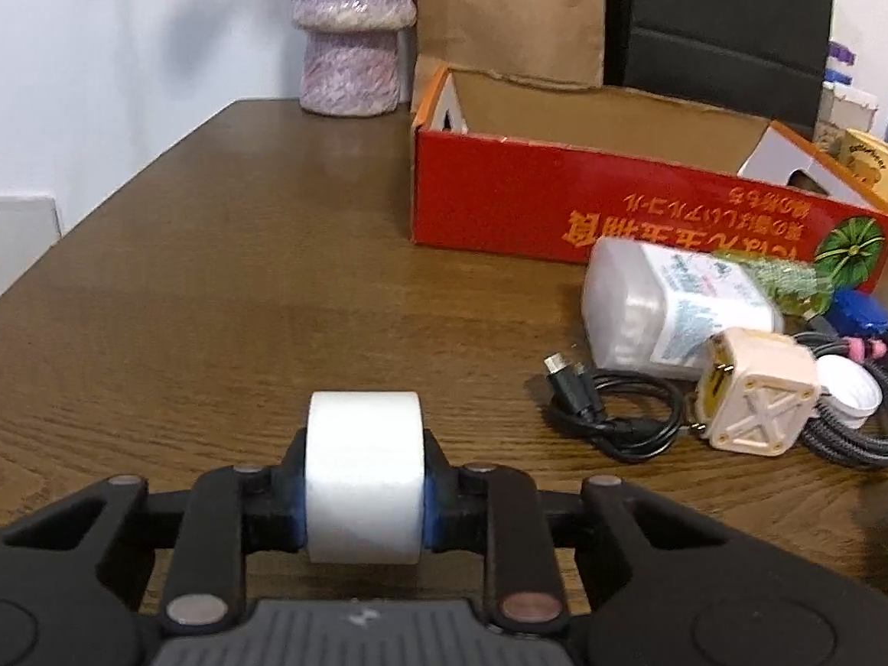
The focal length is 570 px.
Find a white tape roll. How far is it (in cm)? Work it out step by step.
Location: (362, 439)
Edge pixels: (305, 477), (424, 477)
Size in pixels = 424 − 305 = 119 px
True size ≈ 2.4 cm
Depth = focal length × true size ÷ size in pixels = 570 × 2.4 ÷ 119 = 11.5 cm
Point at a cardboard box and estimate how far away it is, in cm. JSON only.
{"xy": [515, 170], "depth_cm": 29.2}
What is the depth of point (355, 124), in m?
0.554
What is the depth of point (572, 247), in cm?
31.1
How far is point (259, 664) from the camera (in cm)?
5.0
